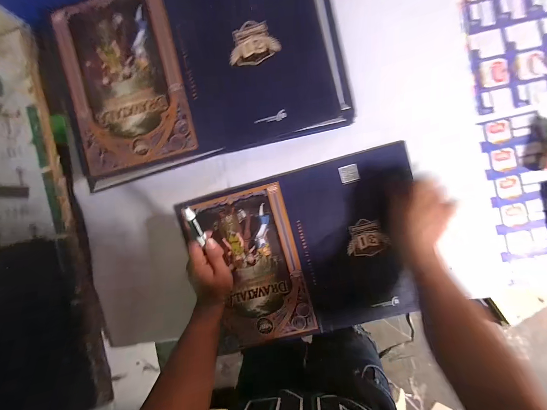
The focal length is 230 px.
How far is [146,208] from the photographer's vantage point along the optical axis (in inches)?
17.44

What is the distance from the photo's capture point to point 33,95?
0.422 meters

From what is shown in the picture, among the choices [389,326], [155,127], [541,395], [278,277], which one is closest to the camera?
[541,395]

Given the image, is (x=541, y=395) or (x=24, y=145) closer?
(x=541, y=395)

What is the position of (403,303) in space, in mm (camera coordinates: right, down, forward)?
(224, 169, 405)

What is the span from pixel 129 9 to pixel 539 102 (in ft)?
2.299

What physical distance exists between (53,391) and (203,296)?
0.290 metres

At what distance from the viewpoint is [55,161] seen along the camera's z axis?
42.7 cm

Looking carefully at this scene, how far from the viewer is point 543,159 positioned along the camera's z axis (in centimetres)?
38.8

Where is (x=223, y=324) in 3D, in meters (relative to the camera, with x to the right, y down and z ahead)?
(-0.097, 0.230, 0.451)

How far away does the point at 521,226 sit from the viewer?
1.340ft

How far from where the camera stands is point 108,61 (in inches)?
15.54

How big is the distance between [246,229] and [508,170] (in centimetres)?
46.7

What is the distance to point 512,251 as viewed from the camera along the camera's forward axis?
1.339ft

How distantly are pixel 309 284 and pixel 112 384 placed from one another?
415 millimetres

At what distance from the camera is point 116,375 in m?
0.443

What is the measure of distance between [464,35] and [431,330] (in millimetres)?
488

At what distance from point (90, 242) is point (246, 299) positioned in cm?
32.2

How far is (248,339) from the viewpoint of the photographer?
1.453 ft

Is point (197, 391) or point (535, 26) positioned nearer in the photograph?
point (197, 391)

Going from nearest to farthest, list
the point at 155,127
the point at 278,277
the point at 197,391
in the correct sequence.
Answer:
the point at 197,391
the point at 155,127
the point at 278,277

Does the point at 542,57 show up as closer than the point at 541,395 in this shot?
No

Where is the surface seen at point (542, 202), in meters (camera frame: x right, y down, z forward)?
(0.462, -0.004, 0.404)
